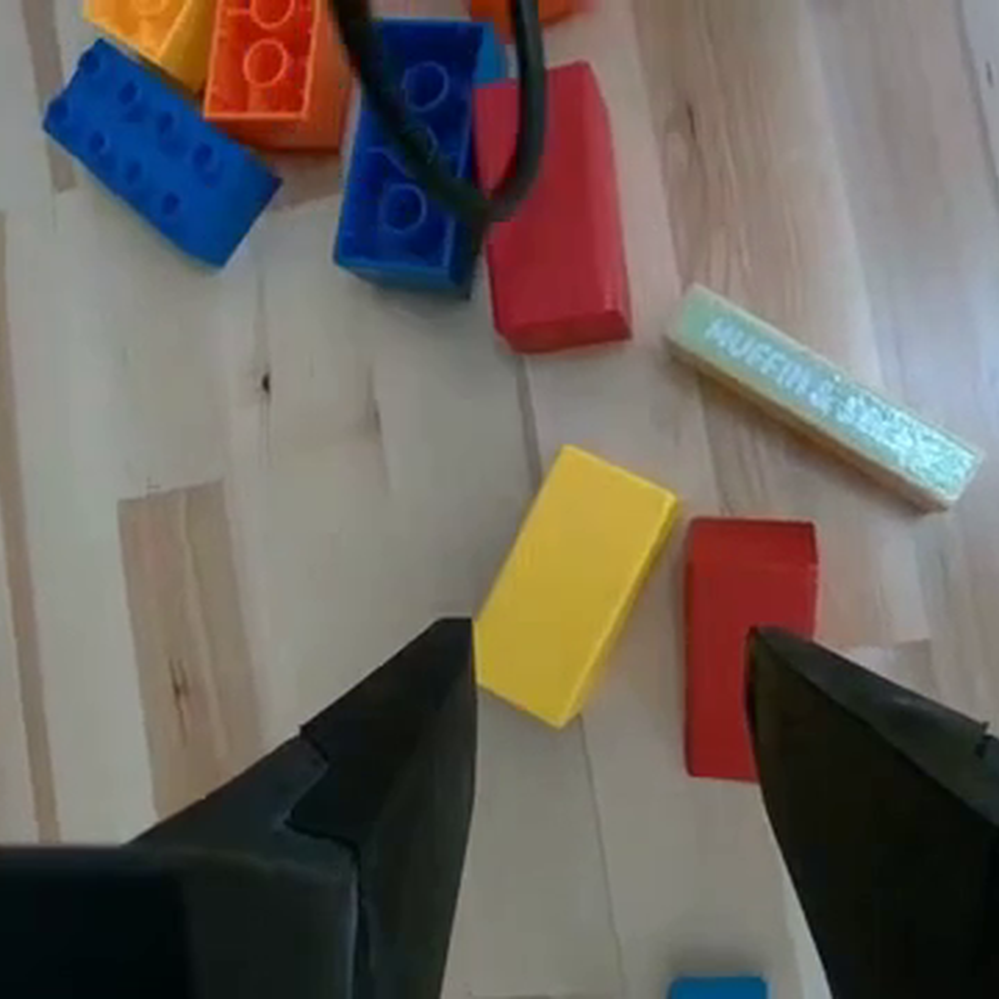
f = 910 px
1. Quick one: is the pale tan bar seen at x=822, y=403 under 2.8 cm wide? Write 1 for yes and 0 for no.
1
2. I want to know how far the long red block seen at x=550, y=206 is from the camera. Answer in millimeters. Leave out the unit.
209
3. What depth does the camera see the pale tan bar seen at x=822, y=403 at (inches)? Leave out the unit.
7.8
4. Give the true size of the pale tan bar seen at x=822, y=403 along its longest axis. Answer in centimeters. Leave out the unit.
7.3
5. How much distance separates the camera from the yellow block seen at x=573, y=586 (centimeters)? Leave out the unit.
20.5
